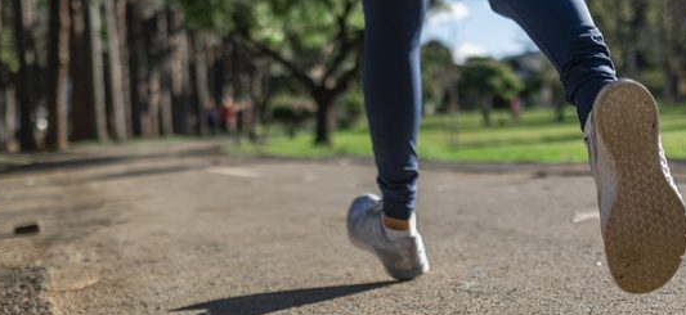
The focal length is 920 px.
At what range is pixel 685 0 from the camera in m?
55.1

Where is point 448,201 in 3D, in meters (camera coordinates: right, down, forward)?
(0.68, 0.28, 5.87)

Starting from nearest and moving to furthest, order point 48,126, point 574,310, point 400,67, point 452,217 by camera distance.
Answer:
1. point 574,310
2. point 400,67
3. point 452,217
4. point 48,126

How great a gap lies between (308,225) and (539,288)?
2.38m

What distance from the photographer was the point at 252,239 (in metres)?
4.32

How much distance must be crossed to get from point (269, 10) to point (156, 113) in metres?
19.9

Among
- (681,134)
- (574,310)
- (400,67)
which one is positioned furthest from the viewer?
(681,134)

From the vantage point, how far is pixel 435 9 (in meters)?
28.9

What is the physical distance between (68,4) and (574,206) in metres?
28.0

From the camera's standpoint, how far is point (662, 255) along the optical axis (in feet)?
5.80

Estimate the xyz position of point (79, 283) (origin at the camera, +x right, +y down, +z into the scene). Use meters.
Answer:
(-0.96, 0.46, 3.37)

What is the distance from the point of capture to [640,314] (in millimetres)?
2110

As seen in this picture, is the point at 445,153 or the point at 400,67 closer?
the point at 400,67

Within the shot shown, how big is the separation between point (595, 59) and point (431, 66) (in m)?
40.8

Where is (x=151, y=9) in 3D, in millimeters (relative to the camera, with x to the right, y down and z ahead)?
(-8912, -6880, 43435)

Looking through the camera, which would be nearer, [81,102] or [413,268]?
[413,268]

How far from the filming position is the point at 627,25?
213 ft

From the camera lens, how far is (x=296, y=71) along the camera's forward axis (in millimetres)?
27753

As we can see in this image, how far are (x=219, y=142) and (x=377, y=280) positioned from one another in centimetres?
3141

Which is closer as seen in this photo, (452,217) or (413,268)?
(413,268)

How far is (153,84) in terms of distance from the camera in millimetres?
45259

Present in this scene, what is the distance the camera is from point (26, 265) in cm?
399

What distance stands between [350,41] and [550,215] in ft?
80.7
